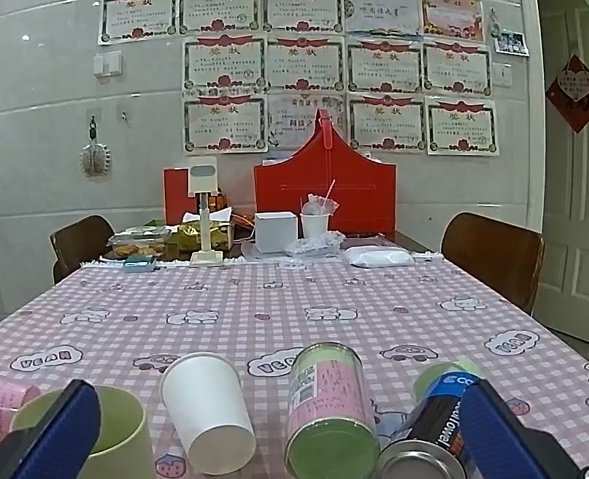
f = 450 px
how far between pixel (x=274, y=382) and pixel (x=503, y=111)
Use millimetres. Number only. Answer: 1412
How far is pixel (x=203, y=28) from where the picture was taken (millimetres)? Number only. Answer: 1356
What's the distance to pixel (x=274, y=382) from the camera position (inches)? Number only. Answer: 18.1
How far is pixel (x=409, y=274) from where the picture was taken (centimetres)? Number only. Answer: 86.0
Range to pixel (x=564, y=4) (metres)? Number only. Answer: 1.887
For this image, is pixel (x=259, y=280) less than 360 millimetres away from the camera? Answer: No.
